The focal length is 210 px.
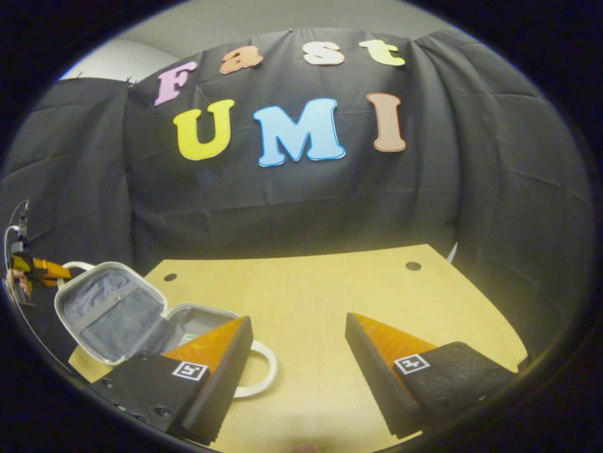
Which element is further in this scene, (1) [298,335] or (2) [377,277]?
(2) [377,277]

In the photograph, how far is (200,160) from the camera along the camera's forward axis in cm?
73.4

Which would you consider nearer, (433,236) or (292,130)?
(292,130)

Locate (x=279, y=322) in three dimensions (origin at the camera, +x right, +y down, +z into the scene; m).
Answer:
(-0.051, 0.252, 0.411)

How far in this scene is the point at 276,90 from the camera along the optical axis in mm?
613

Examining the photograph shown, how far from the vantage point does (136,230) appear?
0.851 metres

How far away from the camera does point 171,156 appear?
0.725 metres

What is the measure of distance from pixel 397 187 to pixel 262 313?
0.693 m

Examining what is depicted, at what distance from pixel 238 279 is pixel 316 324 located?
30.7 centimetres

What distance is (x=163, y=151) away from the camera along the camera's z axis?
715 millimetres

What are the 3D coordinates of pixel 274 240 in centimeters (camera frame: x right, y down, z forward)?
(-11.1, 6.4, 82.6)

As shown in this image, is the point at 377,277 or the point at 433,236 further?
the point at 433,236

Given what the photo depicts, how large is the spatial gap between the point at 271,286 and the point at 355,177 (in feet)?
1.731

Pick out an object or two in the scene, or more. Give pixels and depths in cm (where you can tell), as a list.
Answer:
- suitcase lid (108, 311)
- bench (331, 296): 48.9 cm

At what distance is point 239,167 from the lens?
2.422 feet

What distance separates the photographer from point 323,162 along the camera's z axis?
0.707m

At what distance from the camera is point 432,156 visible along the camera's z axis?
0.646 metres

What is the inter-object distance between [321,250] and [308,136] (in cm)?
51.7
